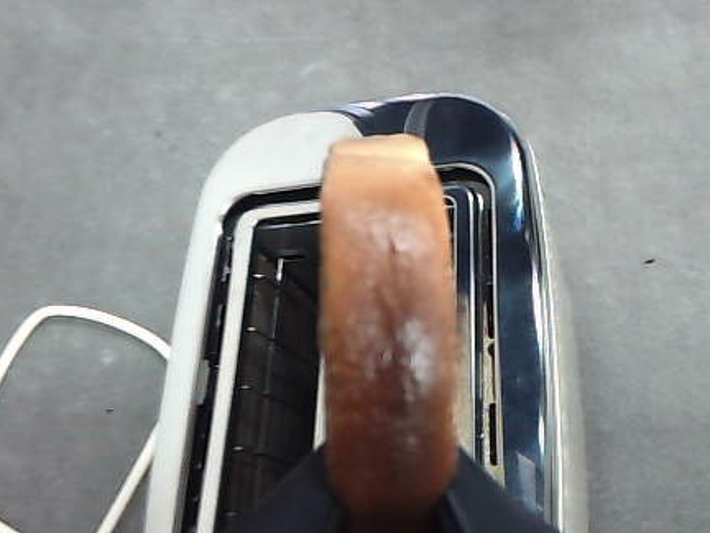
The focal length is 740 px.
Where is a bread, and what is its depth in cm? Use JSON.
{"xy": [387, 334], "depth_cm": 9.1}
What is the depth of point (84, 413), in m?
0.536
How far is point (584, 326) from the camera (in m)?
0.448
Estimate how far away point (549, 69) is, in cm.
52.1
